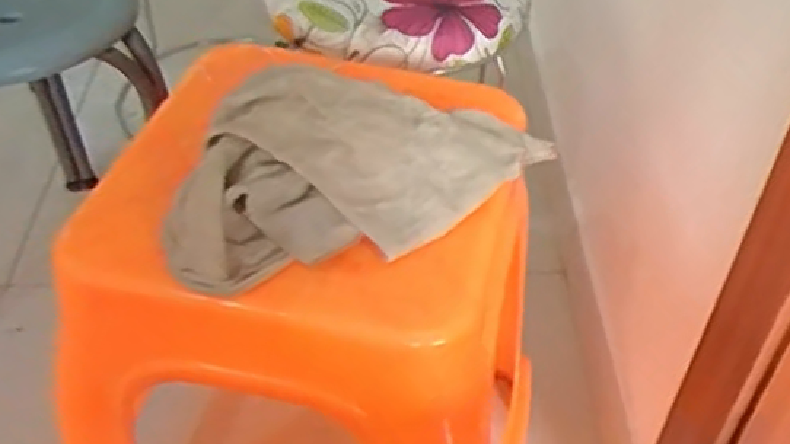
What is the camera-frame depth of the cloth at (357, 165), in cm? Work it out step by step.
Edges: (161, 236), (556, 152)
True size parallel to the image plane: about 27.9 cm
Size in the image = sqrt((556 - 161)^2 + (236 - 152)^2) = 404 px
Focal length: about 850 px
Distance from the camera = focal length * true size / size in the image = 850 * 27.9 / 404 = 58.7 cm
